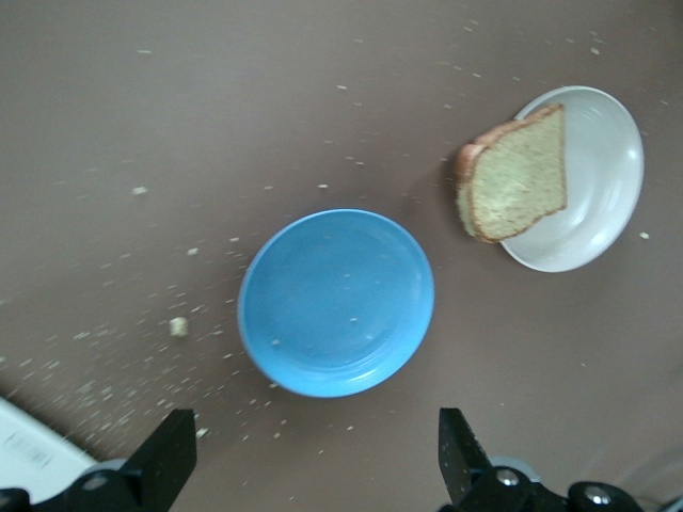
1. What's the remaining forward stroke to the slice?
0.246 meters
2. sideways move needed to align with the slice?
Right: 0.170 meters
